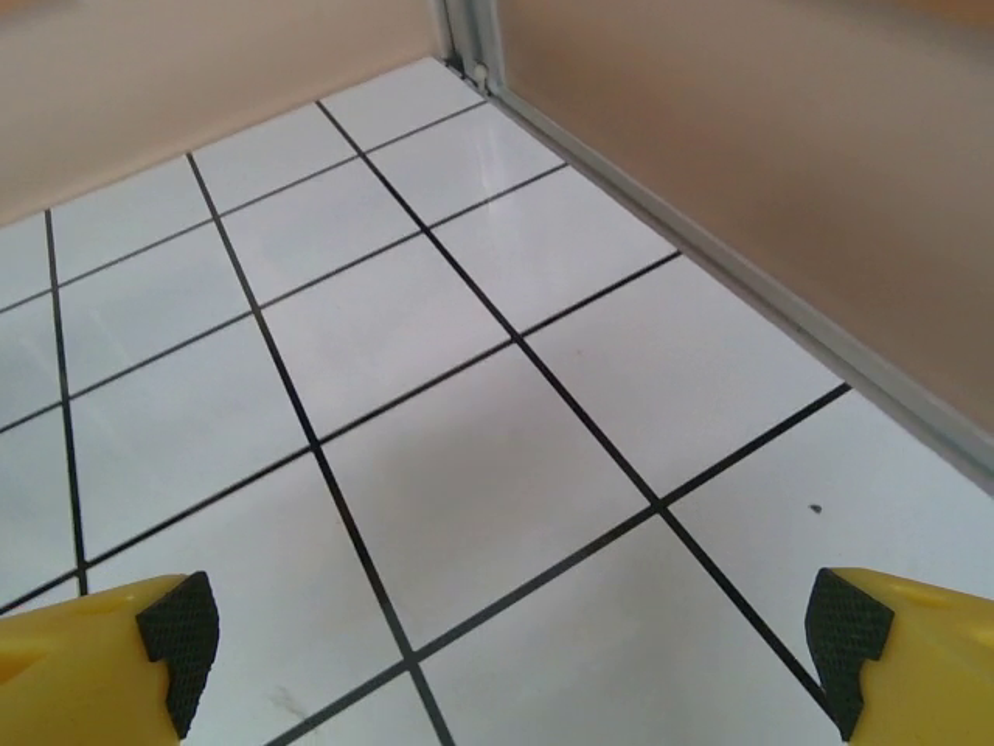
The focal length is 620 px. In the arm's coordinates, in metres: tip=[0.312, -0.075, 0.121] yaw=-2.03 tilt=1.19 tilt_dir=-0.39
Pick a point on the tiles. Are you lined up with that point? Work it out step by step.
Tiles: pixel (513, 653)
Spot straight below the gripper: below the image
Error right in the image ≈ -0.016 m
Error up in the image ≈ 0.028 m
Image right, in the arm's axes = (cos(yaw), sin(yaw)) = (cos(-2.03), sin(-2.03)) = (-0.443, -0.896)
Image up, in the arm's axes = (-sin(yaw), cos(yaw)) = (0.896, -0.443)
Move = error right × image right + error up × image up = -0.016 × (-0.443, -0.896) + 0.028 × (0.896, -0.443) = (0.032, 0.002) m
Target = tip + move = (0.312, -0.075) + (0.032, 0.002) = (0.344, -0.073) m
Length of the move = √(0.032² + 0.002²) = 0.032 m
Lined up (within 0.02 m)? 0.032 ≥ 0.02, so no
